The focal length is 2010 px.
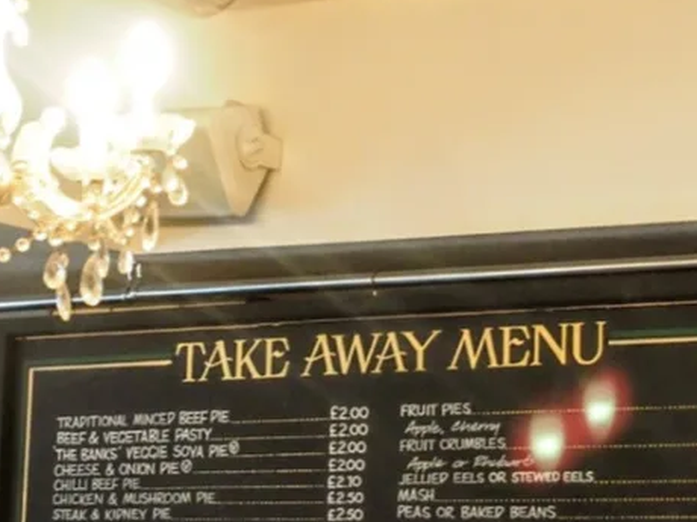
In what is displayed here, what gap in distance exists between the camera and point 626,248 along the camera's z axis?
13.0 feet

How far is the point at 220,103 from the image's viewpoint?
442cm

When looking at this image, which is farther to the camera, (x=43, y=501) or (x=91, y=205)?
(x=43, y=501)

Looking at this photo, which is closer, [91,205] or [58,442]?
[91,205]

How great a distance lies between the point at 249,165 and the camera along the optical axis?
4.34 metres

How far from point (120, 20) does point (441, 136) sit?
0.75m

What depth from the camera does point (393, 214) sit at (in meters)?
4.28

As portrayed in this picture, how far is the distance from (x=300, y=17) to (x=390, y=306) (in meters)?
0.70

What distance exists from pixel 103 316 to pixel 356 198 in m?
0.62

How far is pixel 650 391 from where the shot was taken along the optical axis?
3843 mm

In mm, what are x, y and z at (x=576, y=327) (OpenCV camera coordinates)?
(446, 131, 3938)

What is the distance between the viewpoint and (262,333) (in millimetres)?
4268

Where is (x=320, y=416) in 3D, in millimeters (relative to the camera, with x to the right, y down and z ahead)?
(-58, 326, 4184)

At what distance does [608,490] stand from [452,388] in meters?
0.40

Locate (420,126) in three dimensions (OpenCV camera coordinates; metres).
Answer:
(0.15, -0.29, 4.27)

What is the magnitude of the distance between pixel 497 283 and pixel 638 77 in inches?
19.9

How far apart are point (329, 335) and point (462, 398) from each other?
33cm

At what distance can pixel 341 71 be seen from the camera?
172 inches

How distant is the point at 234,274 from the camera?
4.41m

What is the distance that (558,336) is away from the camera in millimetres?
3952
